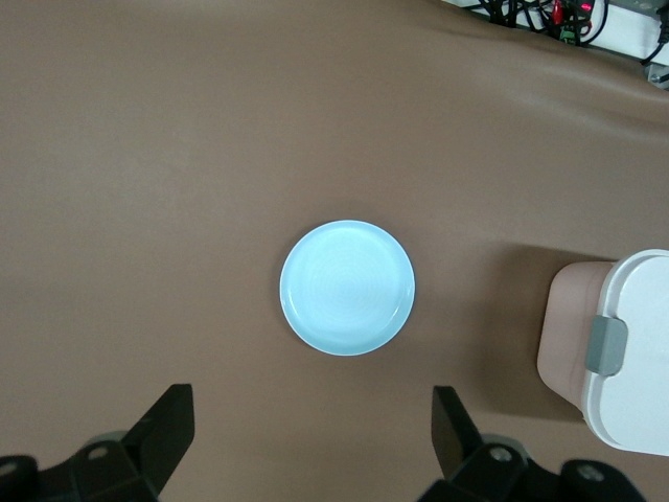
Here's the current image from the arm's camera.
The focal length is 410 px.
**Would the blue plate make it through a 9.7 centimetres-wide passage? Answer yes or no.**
no

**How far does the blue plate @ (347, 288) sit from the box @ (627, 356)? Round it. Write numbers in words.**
thirty-four centimetres

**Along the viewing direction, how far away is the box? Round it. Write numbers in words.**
forty-six centimetres

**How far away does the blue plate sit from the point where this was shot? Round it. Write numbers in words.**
fifty-seven centimetres

